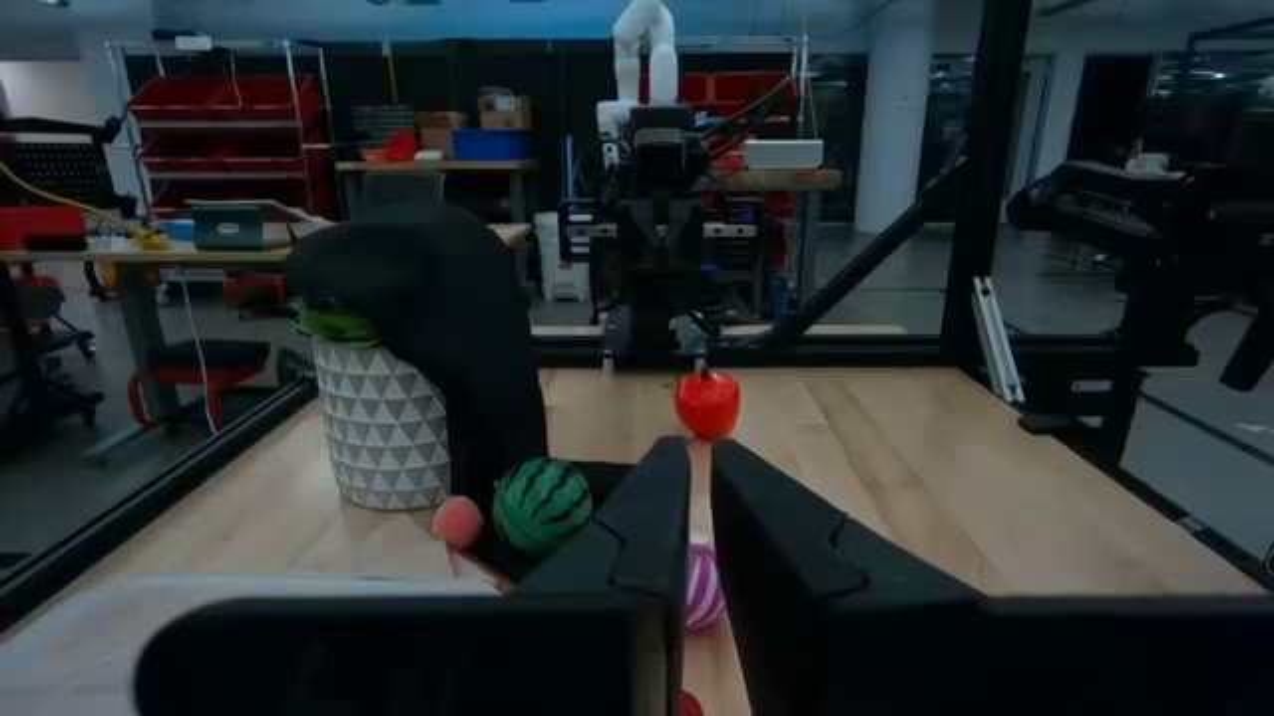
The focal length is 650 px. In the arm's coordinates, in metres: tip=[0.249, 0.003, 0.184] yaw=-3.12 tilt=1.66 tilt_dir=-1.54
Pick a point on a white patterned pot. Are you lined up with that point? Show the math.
White patterned pot: at (389, 430)
Where the gripper would land if lowered vertically: below the image
Gap right in the image ~ -0.188 m
Gap up in the image ~ 0.324 m
Image right, in the arm's axes = (cos(yaw), sin(yaw)) = (cos(-3.12), sin(-3.12)) = (-1.000, -0.022)
Image up, in the arm's axes = (-sin(yaw), cos(yaw)) = (0.022, -1.000)
Move = gap right * image right + gap up * image up = -0.188 * (-1.000, -0.022) + 0.324 * (0.022, -1.000) = (0.195, -0.320) m
Target = tip + move = (0.249, 0.003) + (0.195, -0.320) = (0.444, -0.317) m
Distance to move = sqrt(0.195**2 + (-0.320)**2) = 0.375 m
Lined up (within 0.02 m)? 0.375 >= 0.02, so no
